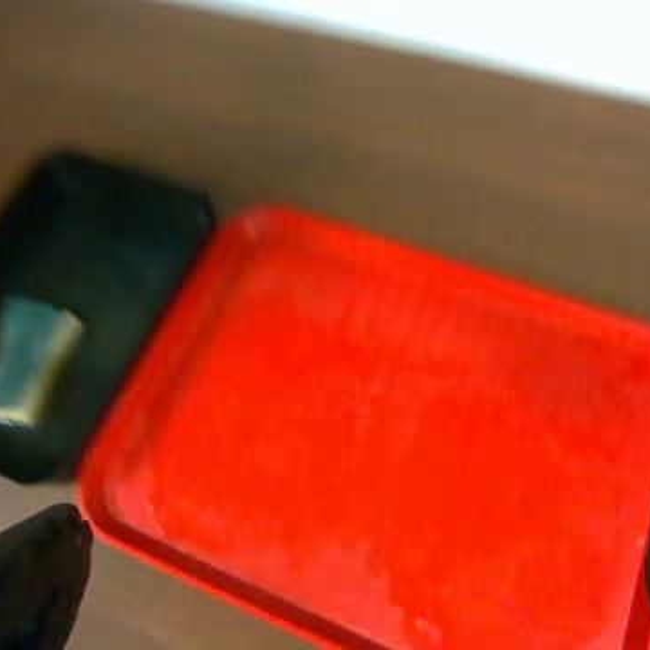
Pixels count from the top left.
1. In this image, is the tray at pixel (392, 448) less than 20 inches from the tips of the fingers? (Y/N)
Y
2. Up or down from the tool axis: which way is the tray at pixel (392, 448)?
down
